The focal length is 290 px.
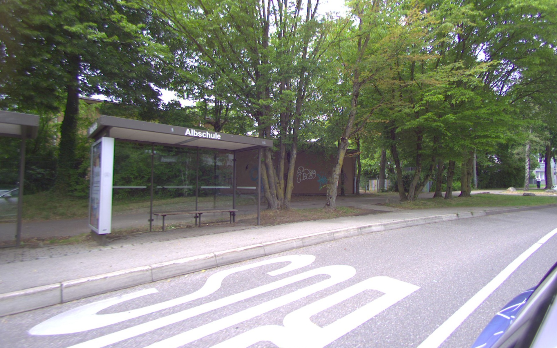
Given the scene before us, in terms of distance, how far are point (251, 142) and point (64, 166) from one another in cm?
938

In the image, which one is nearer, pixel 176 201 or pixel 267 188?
pixel 267 188

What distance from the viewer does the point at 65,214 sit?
988cm

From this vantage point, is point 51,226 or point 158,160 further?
point 158,160

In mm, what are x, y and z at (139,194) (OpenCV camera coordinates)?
(-6165, 1044, 13094)

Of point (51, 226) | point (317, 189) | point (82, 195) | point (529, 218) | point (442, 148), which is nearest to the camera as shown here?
point (51, 226)

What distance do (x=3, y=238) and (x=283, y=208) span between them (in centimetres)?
762

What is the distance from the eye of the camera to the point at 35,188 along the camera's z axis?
11.6 meters

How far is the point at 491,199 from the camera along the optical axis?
17085mm

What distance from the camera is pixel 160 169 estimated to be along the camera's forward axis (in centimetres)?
1309

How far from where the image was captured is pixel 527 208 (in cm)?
1253

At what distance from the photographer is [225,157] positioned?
1560cm

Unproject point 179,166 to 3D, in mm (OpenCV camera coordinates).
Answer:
(-4589, -208, 13867)

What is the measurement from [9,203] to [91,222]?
14.2ft

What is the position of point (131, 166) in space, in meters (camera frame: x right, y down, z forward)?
(-6.21, -0.19, 12.50)

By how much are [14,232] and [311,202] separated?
11.6 meters

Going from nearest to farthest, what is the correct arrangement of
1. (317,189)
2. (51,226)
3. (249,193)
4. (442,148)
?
(51,226), (442,148), (249,193), (317,189)

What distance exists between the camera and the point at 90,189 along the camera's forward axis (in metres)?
12.3

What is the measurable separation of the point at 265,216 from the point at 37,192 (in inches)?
382

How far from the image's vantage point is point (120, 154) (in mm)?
12325

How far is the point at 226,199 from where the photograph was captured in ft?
49.1

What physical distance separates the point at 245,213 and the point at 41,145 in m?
11.8

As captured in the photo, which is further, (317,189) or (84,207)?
(317,189)
